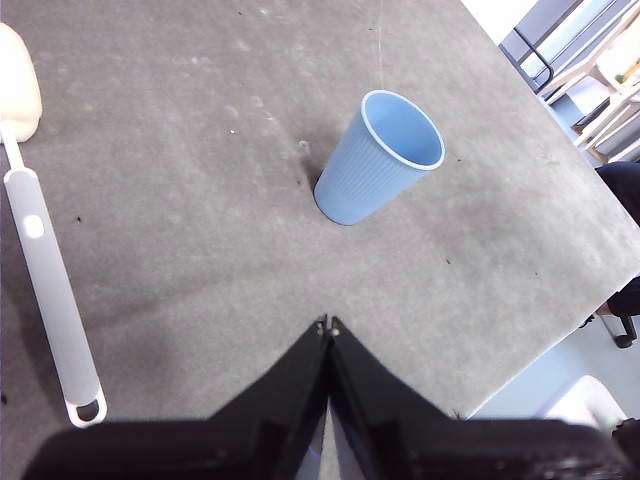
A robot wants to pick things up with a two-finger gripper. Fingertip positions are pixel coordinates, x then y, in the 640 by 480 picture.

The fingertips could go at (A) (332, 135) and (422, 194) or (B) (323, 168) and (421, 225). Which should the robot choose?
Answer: A

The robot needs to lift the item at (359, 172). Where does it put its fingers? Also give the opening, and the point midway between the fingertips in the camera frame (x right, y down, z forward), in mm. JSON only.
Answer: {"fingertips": [[344, 114], [424, 185]], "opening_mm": 90, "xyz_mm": [48, -76, 384]}

